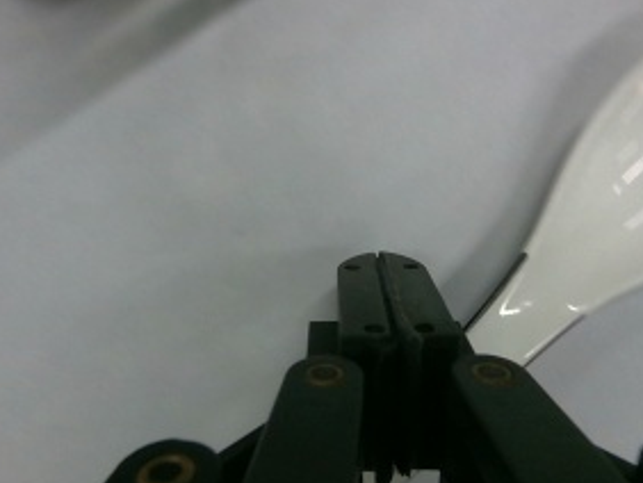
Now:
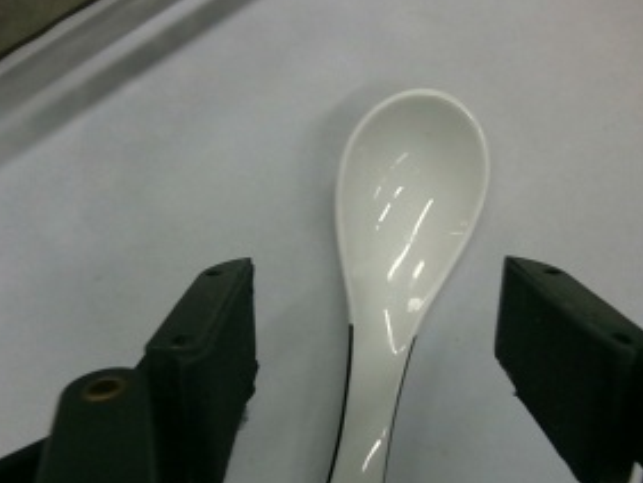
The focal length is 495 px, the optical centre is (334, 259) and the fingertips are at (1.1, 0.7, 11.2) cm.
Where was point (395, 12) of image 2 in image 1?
out of view
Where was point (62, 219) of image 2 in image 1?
[194, 154]
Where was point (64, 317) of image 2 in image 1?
[196, 279]
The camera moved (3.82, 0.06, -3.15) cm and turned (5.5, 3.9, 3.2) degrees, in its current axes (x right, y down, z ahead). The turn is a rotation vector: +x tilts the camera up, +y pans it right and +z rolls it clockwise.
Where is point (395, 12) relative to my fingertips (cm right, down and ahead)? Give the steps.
In image 1: out of view, so can't triangulate
Depth ≈ 15.7 cm
Right of the camera = (x - centre x) * depth / focal length = (395 - 334) * 15.7 / 495 = 1.9 cm
Down from the camera = (y - centre y) * depth / focal length = (12 - 259) * 15.7 / 495 = -7.8 cm
From the fingertips = (right, down, depth) - fingertips = (1.9, -7.8, 15.7) - (1.1, 0.7, 11.2) = (0.8, -8.5, 4.5) cm
If I closed now, would that point be between the fingertips? no
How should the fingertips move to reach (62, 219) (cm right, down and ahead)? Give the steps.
In image 1: (194, 154)
Lens distortion: small
Corrected for the turn = (194, 154) rotated by (-5.5, -3.9, -3.2) degrees = (155, 210)
Shift in x = 155 - 62 = 93 px
Pixels from centre = 155 - 334 = -179 px
Depth = (focal length * move right - pixels from centre * move ahead) / shift = (495 * 3.82 - (-179) * (-3.15)) / 93 = (1890.9 - 563.85) / 93 = 1327.05 / 93 = 14.3 cm
Right of the camera = (x - centre x) * depth / focal length = (62 - 334) * 14.3 / 495 = -7.9 cm
Down from the camera = (y - centre y) * depth / focal length = (219 - 259) * 14.3 / 495 = -1.2 cm
From the fingertips = (right, down, depth) - fingertips = (-7.9, -1.2, 14.3) - (1.1, 0.7, 11.2) = (-9.0, -1.9, 3.1) cm
If I closed now, would that point be between the fingertips? no
